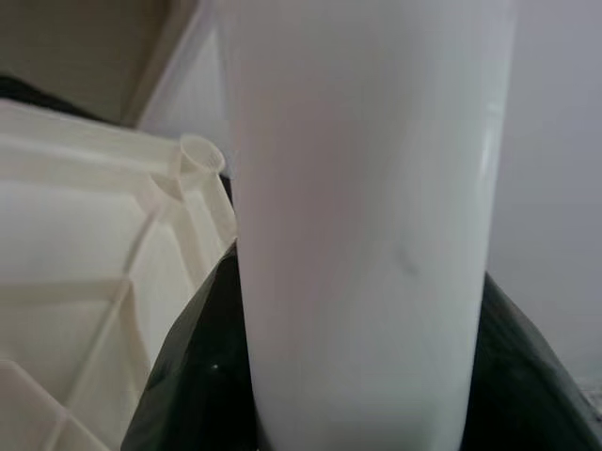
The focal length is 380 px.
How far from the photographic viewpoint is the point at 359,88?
0.162 ft

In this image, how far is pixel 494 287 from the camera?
0.219 ft

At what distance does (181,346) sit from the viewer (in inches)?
2.35

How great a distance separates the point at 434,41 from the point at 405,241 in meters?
0.026

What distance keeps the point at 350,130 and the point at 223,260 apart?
3.7cm

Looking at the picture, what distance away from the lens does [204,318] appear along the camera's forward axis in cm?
6.2

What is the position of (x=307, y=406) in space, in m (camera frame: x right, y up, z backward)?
(0.000, -0.026, -0.055)

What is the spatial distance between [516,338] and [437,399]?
0.053ft

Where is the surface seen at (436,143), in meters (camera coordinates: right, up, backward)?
(0.018, 0.011, -0.052)

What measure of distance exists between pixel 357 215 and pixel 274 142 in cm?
1.6

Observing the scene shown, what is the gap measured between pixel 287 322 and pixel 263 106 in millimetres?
32

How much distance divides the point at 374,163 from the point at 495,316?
0.110ft

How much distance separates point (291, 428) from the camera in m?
0.056

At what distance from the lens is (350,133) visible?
51 mm

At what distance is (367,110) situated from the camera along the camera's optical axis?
50 millimetres

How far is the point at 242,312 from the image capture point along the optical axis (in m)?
0.063

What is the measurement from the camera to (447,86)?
5.0cm

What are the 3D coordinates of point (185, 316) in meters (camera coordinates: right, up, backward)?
(-0.020, -0.015, -0.065)
